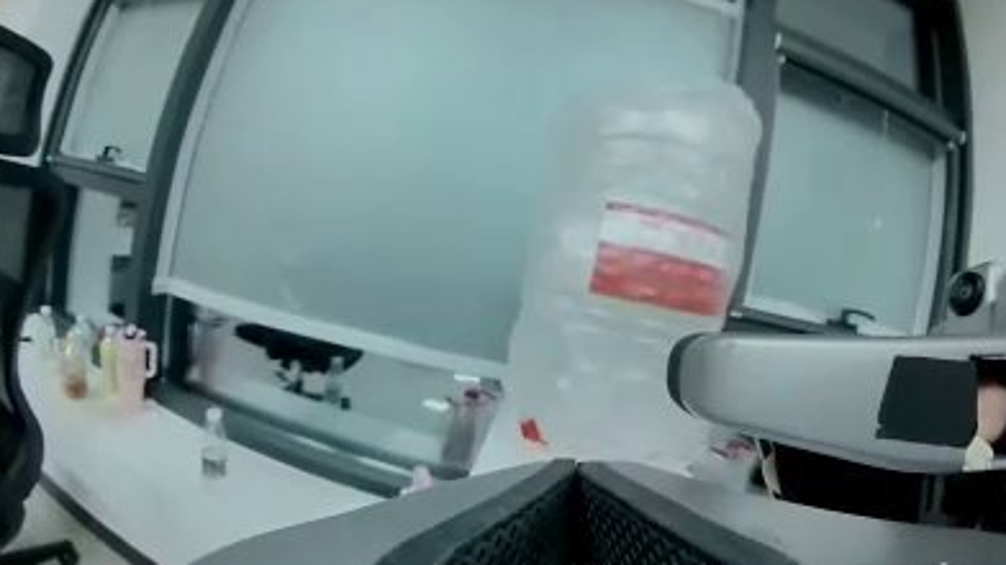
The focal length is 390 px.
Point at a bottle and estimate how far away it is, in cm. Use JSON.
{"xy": [640, 245], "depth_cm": 39.3}
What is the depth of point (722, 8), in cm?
101.0
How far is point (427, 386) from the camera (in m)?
1.057
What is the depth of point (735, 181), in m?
0.416
